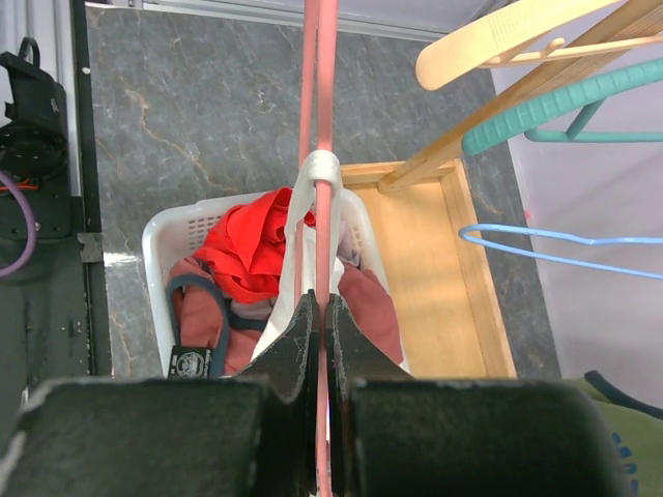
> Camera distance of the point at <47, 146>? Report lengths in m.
0.398 m
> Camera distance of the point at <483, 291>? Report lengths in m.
0.639 m
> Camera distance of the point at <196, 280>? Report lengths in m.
0.419 m
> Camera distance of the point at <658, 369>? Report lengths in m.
0.590 m
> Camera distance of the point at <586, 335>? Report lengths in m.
0.683 m
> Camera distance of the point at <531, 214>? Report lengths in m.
0.765 m
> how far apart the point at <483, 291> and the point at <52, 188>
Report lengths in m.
0.611 m
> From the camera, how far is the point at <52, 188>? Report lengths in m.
0.475 m
